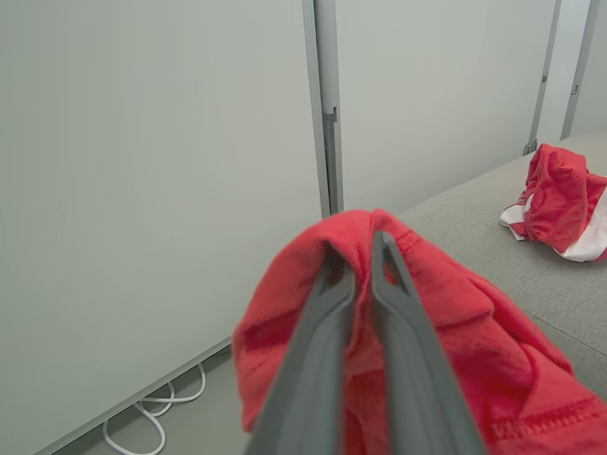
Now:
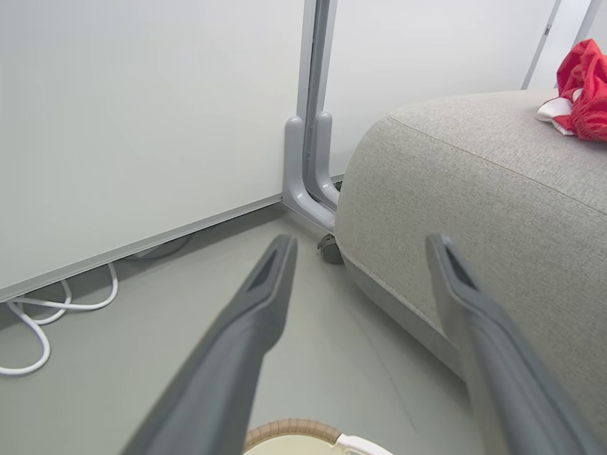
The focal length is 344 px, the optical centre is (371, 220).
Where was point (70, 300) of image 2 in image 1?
[173, 395]
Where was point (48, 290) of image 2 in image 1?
[159, 390]
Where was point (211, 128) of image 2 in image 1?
[260, 252]
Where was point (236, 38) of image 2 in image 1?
[270, 187]
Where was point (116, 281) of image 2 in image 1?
[204, 375]
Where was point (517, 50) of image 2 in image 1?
[517, 105]
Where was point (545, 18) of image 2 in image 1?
[540, 70]
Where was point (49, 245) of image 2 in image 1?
[158, 360]
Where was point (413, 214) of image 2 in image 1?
hidden
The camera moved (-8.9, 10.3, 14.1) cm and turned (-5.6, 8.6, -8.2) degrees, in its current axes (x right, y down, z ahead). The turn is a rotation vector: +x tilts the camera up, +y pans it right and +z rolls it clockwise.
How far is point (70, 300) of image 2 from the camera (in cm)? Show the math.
Same point in image 1: (173, 395)
Lens distortion: too large to triangulate
Estimated depth ≈ 50.7 cm
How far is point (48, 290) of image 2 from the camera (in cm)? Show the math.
Same point in image 1: (159, 390)
Lens distortion: too large to triangulate
Estimated depth ≈ 50.9 cm
